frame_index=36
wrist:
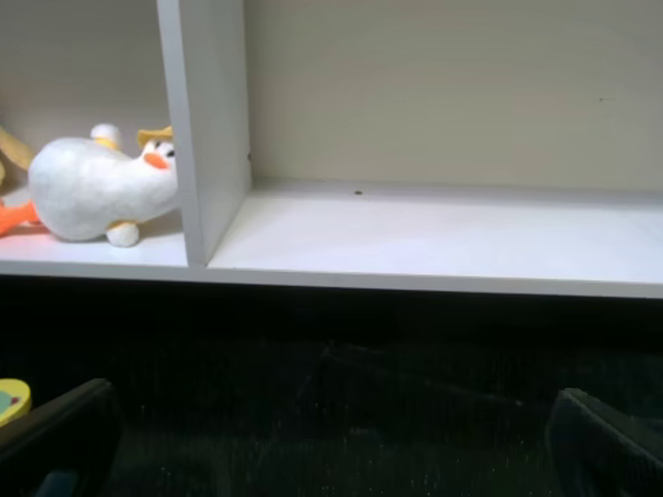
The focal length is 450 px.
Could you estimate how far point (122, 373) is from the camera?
Roughly 0.353 meters.
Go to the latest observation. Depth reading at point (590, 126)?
Roughly 0.453 meters.
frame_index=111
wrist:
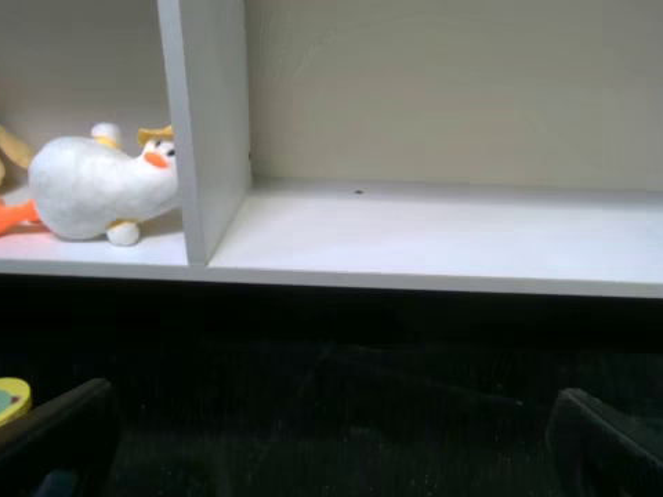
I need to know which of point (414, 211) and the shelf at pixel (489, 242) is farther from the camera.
Point (414, 211).
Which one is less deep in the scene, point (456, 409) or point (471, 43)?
Point (456, 409).
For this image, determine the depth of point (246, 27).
Roughly 0.428 meters.
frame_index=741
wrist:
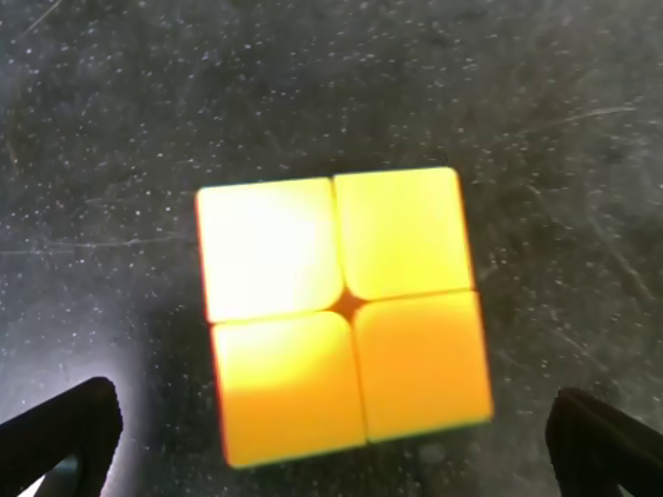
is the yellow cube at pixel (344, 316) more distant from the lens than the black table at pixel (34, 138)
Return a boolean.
False
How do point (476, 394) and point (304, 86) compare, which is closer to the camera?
Point (476, 394).
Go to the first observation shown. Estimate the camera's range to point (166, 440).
Roughly 0.295 meters.
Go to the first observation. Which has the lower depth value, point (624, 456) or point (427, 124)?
Point (624, 456).
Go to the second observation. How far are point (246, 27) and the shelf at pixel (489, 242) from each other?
Roughly 0.298 meters.
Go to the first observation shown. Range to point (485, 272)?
Roughly 0.315 meters.
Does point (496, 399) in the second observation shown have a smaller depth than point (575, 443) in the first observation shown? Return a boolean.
False
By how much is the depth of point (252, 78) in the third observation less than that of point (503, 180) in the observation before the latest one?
0.342 meters.
